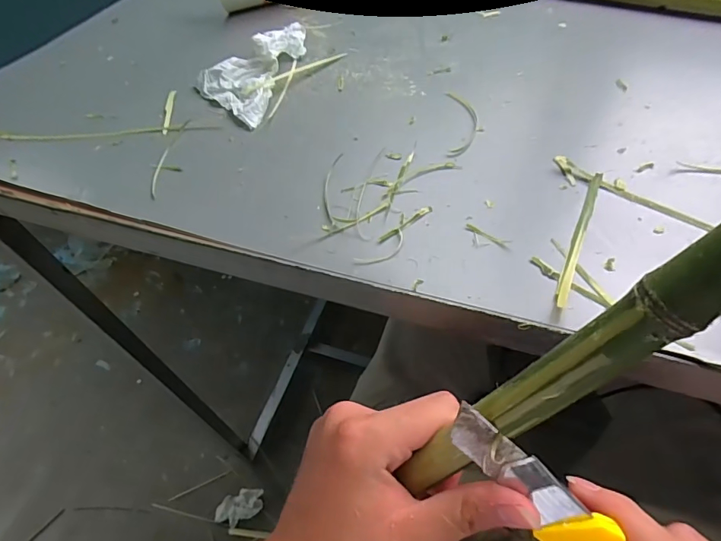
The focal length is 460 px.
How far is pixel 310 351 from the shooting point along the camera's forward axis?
1.082 metres

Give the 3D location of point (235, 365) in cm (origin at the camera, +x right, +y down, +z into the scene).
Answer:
(-30.8, 23.5, 112.7)

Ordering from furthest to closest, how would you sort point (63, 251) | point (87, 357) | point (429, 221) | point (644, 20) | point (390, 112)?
point (63, 251) > point (87, 357) > point (644, 20) > point (390, 112) > point (429, 221)

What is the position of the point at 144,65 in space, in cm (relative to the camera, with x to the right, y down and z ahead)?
(-19.8, -18.7, 41.8)

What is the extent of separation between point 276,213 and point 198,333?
96.9cm

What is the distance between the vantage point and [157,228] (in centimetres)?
28.7

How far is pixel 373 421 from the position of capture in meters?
0.211

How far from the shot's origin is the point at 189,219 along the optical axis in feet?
0.948

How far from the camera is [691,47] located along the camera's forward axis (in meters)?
0.358

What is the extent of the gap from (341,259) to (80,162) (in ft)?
0.726

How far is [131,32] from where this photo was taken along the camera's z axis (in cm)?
44.0

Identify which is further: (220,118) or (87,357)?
(87,357)

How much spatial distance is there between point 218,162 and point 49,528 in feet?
3.344

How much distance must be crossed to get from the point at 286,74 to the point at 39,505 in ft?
3.477

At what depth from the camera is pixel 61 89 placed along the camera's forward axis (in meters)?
0.378

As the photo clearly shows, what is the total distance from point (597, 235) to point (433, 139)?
0.416 ft

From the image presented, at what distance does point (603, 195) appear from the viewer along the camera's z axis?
0.282m

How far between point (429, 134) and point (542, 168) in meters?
0.082

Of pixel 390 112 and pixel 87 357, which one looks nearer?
pixel 390 112

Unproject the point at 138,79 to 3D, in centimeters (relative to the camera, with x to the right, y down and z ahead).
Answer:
(-19.7, -17.0, 40.7)

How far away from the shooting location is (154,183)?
0.315 m

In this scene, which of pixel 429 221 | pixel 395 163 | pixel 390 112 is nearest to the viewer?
pixel 429 221

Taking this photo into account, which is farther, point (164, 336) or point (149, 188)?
point (164, 336)
